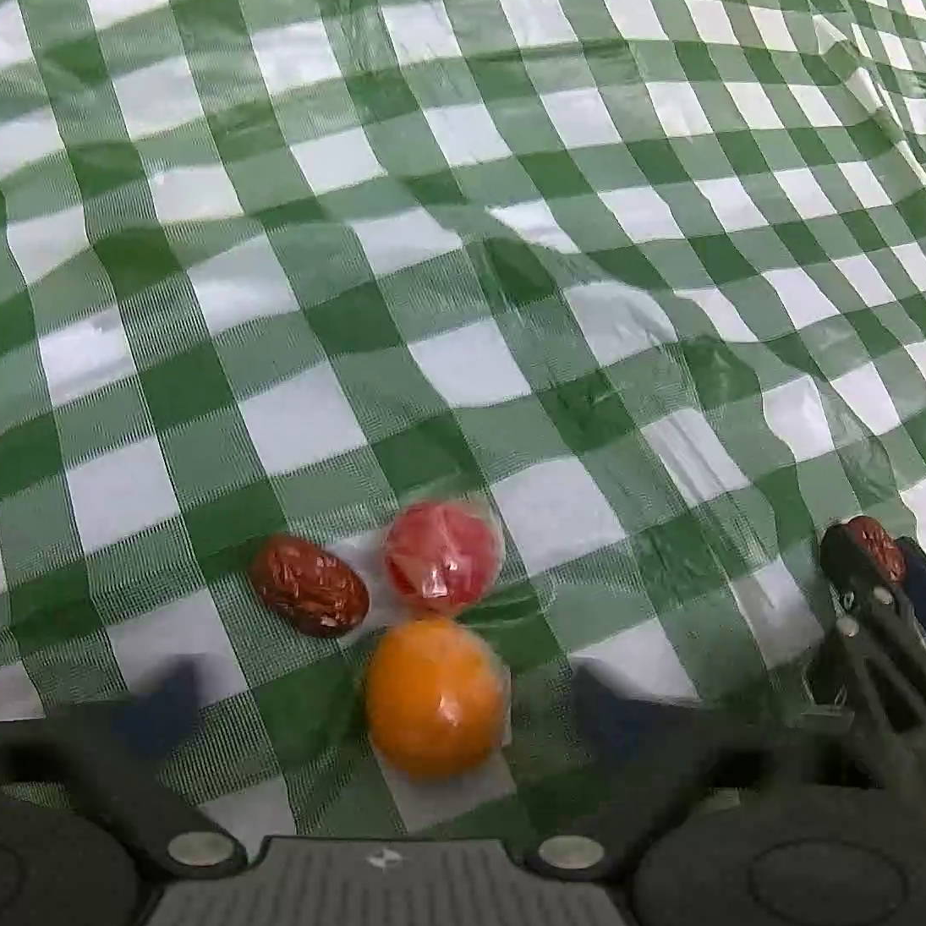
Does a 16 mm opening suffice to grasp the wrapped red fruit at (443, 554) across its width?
no
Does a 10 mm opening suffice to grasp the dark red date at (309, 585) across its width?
no
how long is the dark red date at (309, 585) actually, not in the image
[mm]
about 35 mm
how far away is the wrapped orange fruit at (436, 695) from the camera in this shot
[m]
about 0.144 m
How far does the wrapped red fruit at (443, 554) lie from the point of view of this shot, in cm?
about 16.4 cm
